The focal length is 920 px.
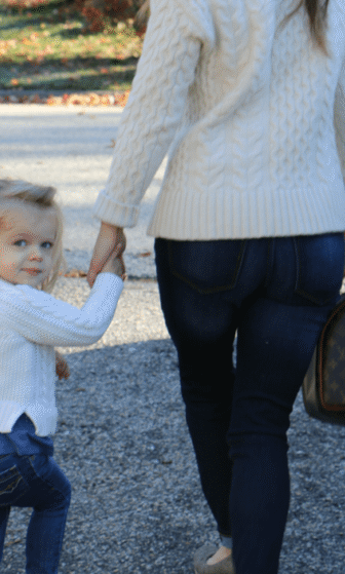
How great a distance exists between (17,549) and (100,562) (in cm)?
27

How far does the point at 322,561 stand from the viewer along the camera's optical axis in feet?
8.87

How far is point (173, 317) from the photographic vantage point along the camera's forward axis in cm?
208

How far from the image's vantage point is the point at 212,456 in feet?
7.65

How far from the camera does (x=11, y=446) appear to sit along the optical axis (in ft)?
6.95

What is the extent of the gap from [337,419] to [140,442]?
126 cm

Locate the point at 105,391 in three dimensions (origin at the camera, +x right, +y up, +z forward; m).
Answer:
(-0.27, -0.43, 3.78)

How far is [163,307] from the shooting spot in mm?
2150

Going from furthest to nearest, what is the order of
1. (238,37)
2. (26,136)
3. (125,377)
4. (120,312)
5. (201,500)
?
(26,136) > (120,312) > (125,377) > (201,500) > (238,37)

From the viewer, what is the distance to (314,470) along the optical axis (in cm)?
318

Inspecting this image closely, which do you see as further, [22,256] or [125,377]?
[125,377]

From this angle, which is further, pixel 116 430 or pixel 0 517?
pixel 116 430

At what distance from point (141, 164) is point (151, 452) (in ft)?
5.14

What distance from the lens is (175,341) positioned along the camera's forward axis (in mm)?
2170

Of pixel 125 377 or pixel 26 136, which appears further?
pixel 26 136

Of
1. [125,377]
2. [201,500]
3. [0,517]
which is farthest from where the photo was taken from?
[125,377]

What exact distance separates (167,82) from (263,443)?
32.4 inches

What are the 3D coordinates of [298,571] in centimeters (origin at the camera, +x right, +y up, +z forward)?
(36, -81, 266)

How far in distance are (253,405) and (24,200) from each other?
71 cm

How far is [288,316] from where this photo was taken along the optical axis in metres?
2.02

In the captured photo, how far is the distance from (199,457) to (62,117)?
786 cm

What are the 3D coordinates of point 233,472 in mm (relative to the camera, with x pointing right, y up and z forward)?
(140, -424, 2119)

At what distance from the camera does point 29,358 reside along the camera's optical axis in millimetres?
2165
